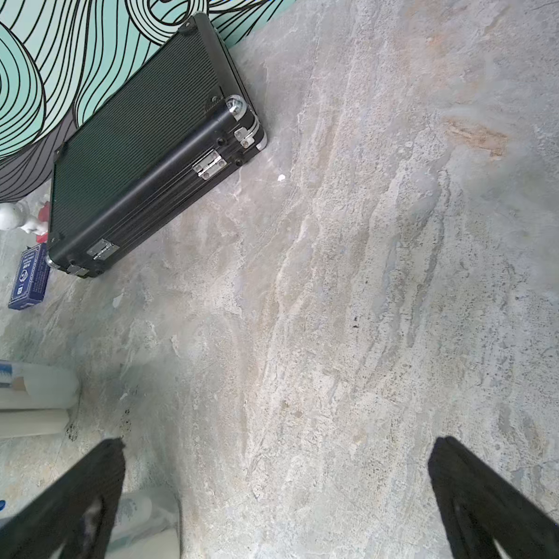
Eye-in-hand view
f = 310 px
Relative to the gripper's current aim, how far over and up or down is the black ribbed briefcase, in millimeters? Answer in JSON. Count left and down as positive.
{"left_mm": 103, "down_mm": -68}
